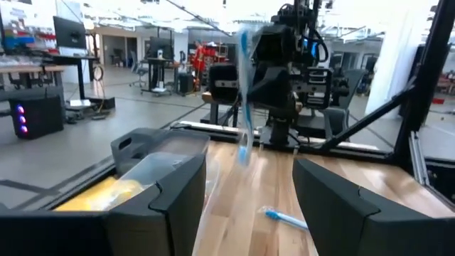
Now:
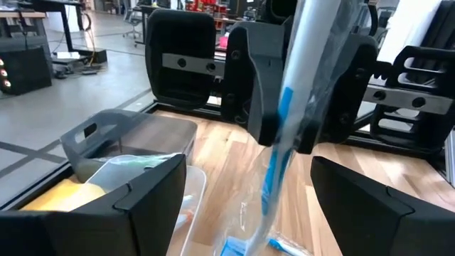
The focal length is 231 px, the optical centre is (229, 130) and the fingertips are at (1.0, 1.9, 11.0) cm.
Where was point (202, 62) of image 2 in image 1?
[231, 83]
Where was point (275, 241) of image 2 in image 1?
[273, 212]
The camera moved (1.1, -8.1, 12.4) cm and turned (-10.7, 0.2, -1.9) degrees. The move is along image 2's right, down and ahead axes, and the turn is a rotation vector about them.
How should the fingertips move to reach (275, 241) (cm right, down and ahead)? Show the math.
Match in image 1: (273, 212)
Lens distortion: small
Without the rotation = (273, 212) rotated by (10.7, -0.2, 1.9) degrees = (268, 167)
Parallax in y = 167 − 241 = -74 px
Pixels from centre = 167 − 130 = 37 px
Depth = (focal length × move down − pixels from centre × move ahead) ÷ parallax = (231 × (-8.1) − 37 × 12.4) ÷ (-74) = (-1871.1 − 458.8) ÷ (-74) = -2329.9 ÷ (-74) = 31.5 cm
Right of the camera ≈ 6.3 cm
Down from the camera ≈ 15.3 cm
From the fingertips = (right, down, depth) − fingertips = (6.3, 15.3, 31.5) − (1.0, 1.9, 11.0) = (5.3, 13.4, 20.5) cm
Between the fingers? no
